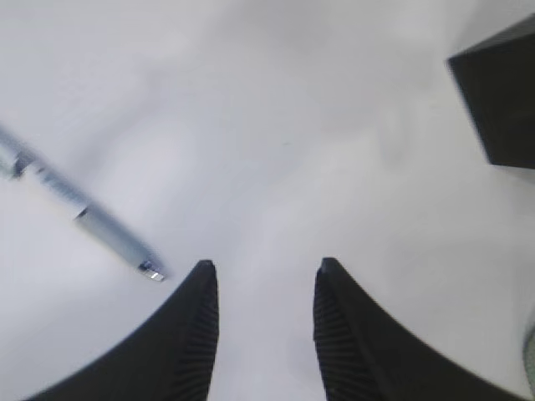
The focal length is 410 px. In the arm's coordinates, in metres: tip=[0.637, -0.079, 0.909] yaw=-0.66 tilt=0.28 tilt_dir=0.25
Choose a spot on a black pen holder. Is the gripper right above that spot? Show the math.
Black pen holder: at (501, 100)
Where the gripper would land: (226, 189)
Error right in the image ≈ 0.142 m
Error up in the image ≈ 0.050 m
Image right, in the arm's axes = (cos(yaw), sin(yaw)) = (cos(-0.66), sin(-0.66)) = (0.790, -0.613)
Image up, in the arm's axes = (-sin(yaw), cos(yaw)) = (0.613, 0.790)
Move = error right * image right + error up * image up = 0.142 * (0.790, -0.613) + 0.050 * (0.613, 0.790) = (0.143, -0.048) m
Target = tip + move = (0.637, -0.079) + (0.143, -0.048) = (0.780, -0.127) m
Distance to move = sqrt(0.143^2 + (-0.048)^2) = 0.151 m
Lined up (within 0.02 m)? 0.151 >= 0.02, so no
